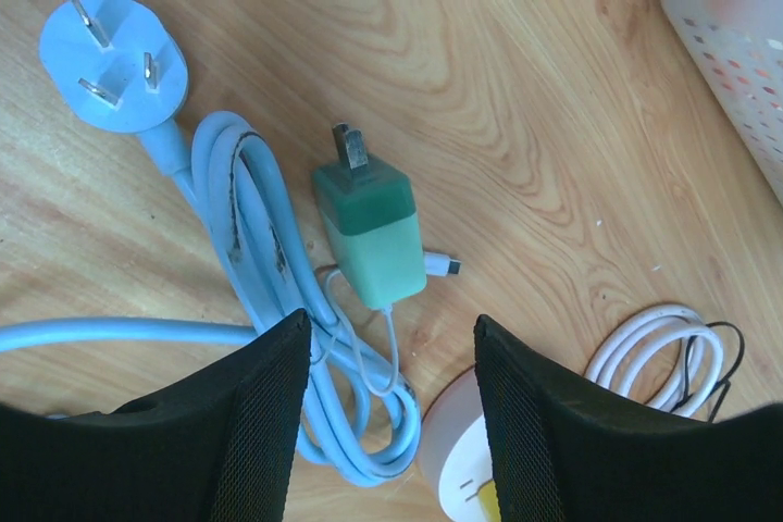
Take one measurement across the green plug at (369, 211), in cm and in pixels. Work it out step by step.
Physical size ≈ 6.4 cm
Edge pixels: (344, 122), (395, 301)
Size in the image = sqrt((395 - 344)^2 + (301 - 122)^2) = 186 px
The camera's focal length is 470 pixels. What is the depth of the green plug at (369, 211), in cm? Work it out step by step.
Depth = focal length * physical size / size in the image = 470 * 6.4 / 186 = 16.2 cm
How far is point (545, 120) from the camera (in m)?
0.210
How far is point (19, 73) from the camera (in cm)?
13.6
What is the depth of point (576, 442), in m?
0.063
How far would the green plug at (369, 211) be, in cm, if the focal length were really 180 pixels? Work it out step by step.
Depth = focal length * physical size / size in the image = 180 * 6.4 / 186 = 6.2 cm
